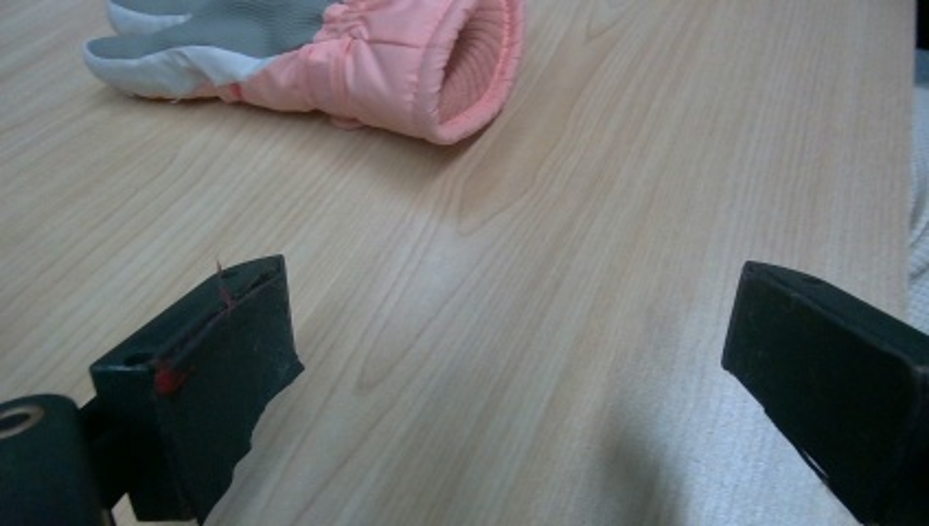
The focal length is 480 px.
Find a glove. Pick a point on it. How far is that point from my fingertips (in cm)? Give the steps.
Where the fingertips would meet: at (505, 294), depth ≈ 11.4 cm
Glove: at (402, 64), depth ≈ 15.8 cm
Ahead = object depth - fingertip depth = 15.8 - 11.4 = 4.4 cm
Right of the fingertips ≈ -3.0 cm
Down from the fingertips ≈ -7.3 cm
Distance = √(ahead² + right² + down²) = √(4.4² + (-3.0)² + (-7.3)²) = 9.0 cm
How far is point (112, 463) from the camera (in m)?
0.060
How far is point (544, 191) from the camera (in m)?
0.169
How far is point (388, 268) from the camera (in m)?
0.155
